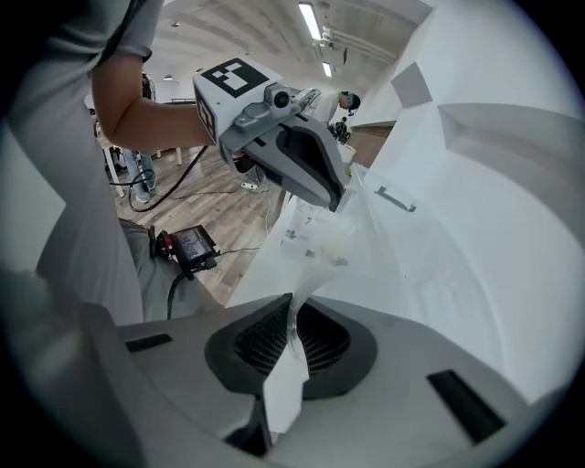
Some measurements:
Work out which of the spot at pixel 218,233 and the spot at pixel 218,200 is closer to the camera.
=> spot at pixel 218,233
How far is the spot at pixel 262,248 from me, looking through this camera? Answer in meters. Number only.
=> 0.42
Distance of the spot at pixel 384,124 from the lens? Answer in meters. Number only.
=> 1.05
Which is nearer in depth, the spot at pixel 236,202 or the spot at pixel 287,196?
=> spot at pixel 287,196
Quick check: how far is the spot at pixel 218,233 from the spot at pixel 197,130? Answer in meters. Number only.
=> 1.28
